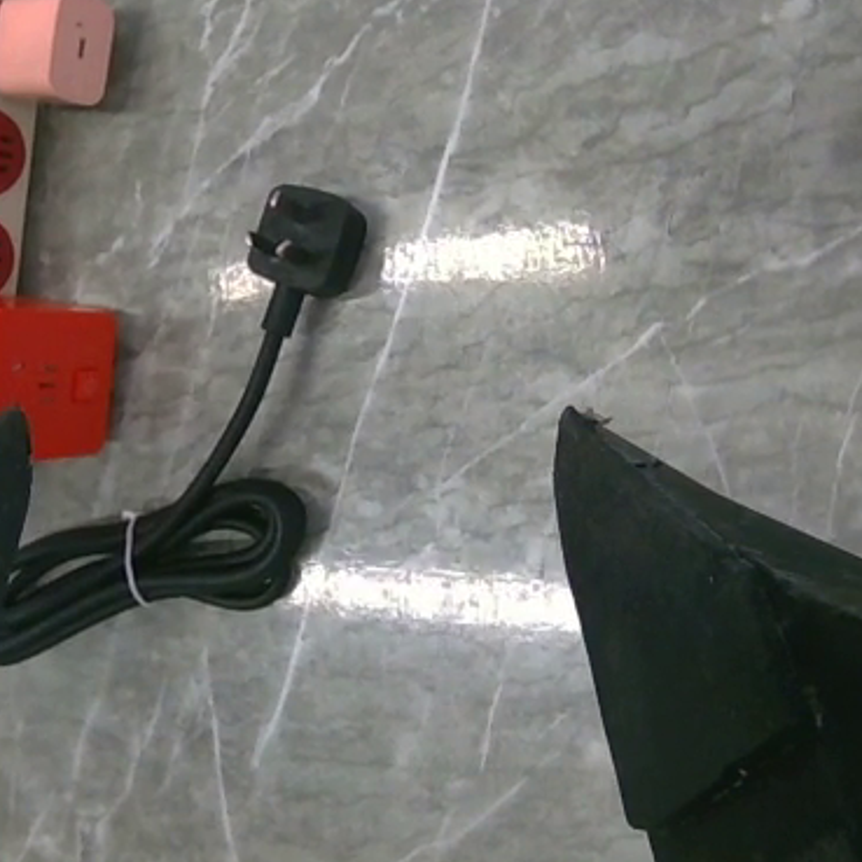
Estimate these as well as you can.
[request] To decrease the gap between the pink block-shaped plastic plug located at 54,36 and the black plug located at 309,234 by moving only the pink block-shaped plastic plug located at 54,36, do I sweep it right or left in the image?
[1] right [2] left
[reply] [1]
[request] Is it wrong to say that the pink block-shaped plastic plug located at 54,36 sits right of the black plug located at 309,234 from the camera's point of view?
[1] yes [2] no
[reply] [1]
